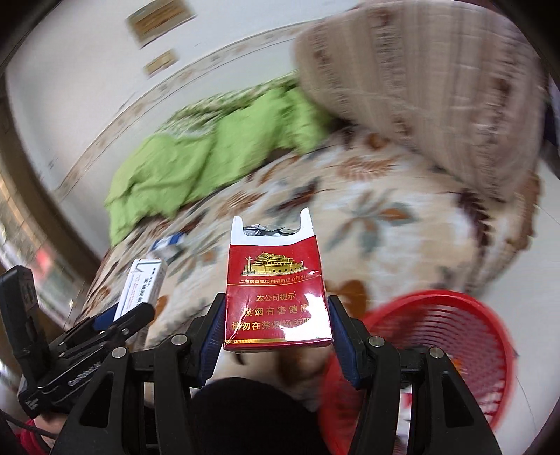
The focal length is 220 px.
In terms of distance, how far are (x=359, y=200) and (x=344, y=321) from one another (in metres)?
0.325

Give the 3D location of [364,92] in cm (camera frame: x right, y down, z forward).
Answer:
(22.2, -37.1, 40.8)

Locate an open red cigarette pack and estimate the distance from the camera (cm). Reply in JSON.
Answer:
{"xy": [275, 291], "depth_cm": 11.3}

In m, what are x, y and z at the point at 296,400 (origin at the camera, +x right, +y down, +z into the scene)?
(0.023, 0.183, 0.198)

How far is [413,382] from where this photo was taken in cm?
6.0

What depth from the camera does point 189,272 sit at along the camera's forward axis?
44.2cm

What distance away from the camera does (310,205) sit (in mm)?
424

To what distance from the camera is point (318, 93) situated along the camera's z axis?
0.584 meters

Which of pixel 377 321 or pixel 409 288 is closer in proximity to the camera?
pixel 377 321

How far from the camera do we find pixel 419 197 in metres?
0.303

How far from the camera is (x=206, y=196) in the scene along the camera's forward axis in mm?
754

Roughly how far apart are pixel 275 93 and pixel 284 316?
866mm

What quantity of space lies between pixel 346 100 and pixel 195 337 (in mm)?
666

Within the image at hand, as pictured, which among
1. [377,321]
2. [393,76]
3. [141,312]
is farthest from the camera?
[393,76]

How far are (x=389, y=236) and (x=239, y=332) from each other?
26.1 cm

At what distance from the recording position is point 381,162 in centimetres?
43.9

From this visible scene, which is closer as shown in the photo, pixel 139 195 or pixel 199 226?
pixel 199 226

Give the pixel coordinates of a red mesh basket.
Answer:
(452,354)

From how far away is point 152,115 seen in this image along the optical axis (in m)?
0.826
